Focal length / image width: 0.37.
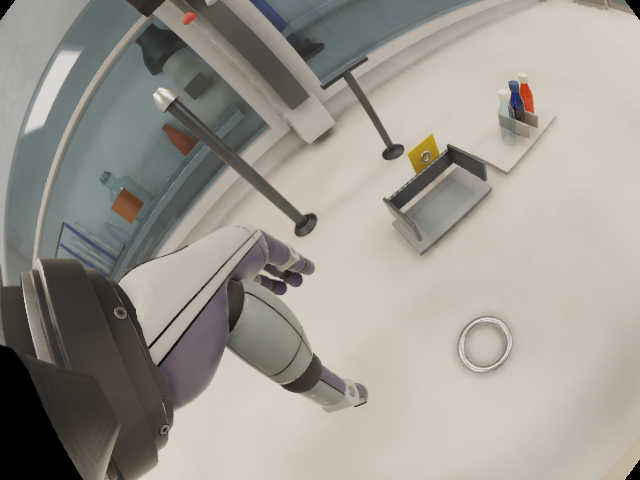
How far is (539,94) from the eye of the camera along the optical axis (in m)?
0.27

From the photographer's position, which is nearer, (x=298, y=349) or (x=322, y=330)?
(x=298, y=349)

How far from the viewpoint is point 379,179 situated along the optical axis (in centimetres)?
42.8

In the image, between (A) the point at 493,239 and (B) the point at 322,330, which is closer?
(A) the point at 493,239

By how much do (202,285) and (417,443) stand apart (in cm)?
27.3

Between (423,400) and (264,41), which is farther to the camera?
(264,41)

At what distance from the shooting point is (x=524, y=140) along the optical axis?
10.07 inches

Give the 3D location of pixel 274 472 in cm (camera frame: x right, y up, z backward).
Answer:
(-6.9, -35.0, -22.3)

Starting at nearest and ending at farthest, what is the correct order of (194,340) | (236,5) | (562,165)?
(194,340) < (562,165) < (236,5)

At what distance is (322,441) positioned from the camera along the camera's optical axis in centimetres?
22.7

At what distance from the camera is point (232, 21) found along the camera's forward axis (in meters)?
0.34

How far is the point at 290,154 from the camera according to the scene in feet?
2.43

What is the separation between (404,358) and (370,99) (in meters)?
0.72

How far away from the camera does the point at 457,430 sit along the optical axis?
0.16m

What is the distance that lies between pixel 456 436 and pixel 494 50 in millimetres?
959

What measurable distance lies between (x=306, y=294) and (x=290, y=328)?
30.7cm

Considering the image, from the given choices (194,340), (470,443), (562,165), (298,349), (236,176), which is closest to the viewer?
(194,340)

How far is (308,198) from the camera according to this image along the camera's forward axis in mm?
535

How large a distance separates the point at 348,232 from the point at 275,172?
44.2cm

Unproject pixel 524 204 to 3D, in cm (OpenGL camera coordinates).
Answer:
(27.9, 4.8, -23.0)

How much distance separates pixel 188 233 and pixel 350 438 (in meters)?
0.82

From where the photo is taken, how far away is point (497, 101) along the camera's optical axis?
336mm

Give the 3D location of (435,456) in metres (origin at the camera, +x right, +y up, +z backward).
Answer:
(0.123, -0.230, -0.150)
